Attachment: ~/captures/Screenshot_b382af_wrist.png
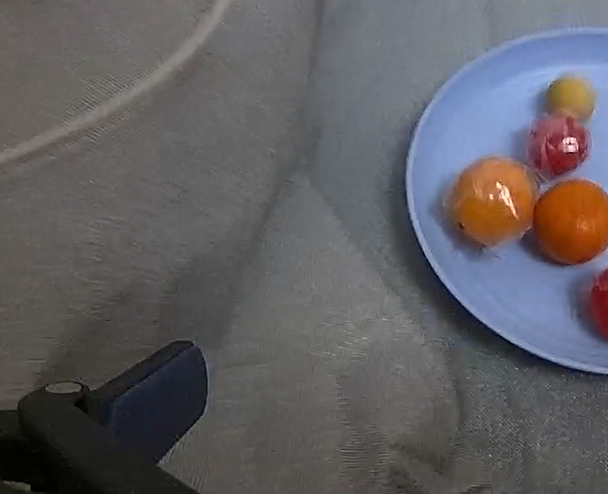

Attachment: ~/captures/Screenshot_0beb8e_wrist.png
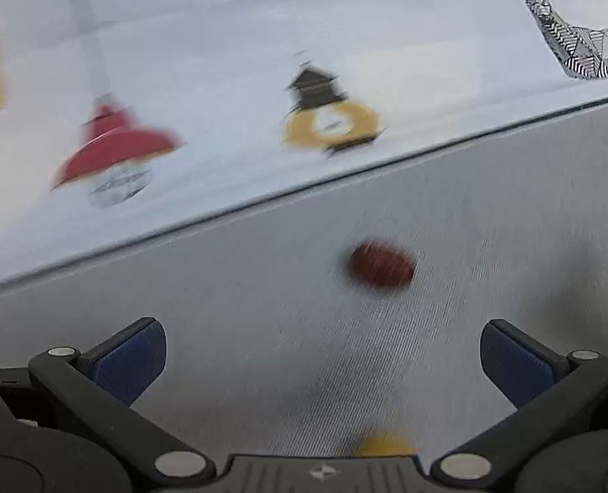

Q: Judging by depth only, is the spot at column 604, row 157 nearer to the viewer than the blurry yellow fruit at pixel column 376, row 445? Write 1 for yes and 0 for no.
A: 0
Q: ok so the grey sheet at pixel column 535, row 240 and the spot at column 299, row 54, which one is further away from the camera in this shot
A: Between the spot at column 299, row 54 and the grey sheet at pixel column 535, row 240, the one that lies farther from the camera is the spot at column 299, row 54.
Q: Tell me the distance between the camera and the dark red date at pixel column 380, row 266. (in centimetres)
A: The camera is separated from the dark red date at pixel column 380, row 266 by 23.3 centimeters.
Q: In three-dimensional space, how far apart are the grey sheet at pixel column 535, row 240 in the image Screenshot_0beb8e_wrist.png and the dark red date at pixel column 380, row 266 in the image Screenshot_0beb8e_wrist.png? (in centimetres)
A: The distance separating the grey sheet at pixel column 535, row 240 in the image Screenshot_0beb8e_wrist.png and the dark red date at pixel column 380, row 266 in the image Screenshot_0beb8e_wrist.png is roughly 9.9 centimeters.
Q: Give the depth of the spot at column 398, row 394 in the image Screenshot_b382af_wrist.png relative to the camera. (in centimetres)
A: Looking through the camera, the spot at column 398, row 394 in the image Screenshot_b382af_wrist.png is about 24.9 centimeters away.
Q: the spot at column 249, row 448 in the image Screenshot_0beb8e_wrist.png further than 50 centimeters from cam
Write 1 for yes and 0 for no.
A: 0
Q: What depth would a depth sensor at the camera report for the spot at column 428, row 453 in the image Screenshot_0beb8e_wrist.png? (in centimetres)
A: Measured from the camera, the spot at column 428, row 453 in the image Screenshot_0beb8e_wrist.png is 20.0 centimeters away.
